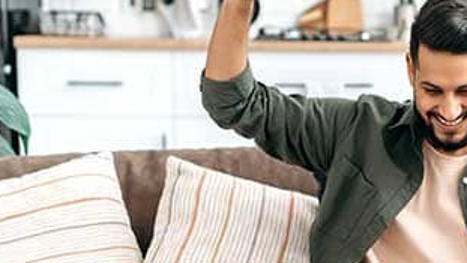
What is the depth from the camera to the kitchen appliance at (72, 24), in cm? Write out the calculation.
Edges: (40, 22), (105, 23)
Actual span parallel to the image plane ≈ 26.7 cm
Apparent span = sqrt((105 - 40)^2 + (23 - 22)^2) = 65 px
Focal length ≈ 1210 px
Distance = focal length * actual span / apparent span = 1210 * 26.7 / 65 = 497.0 cm
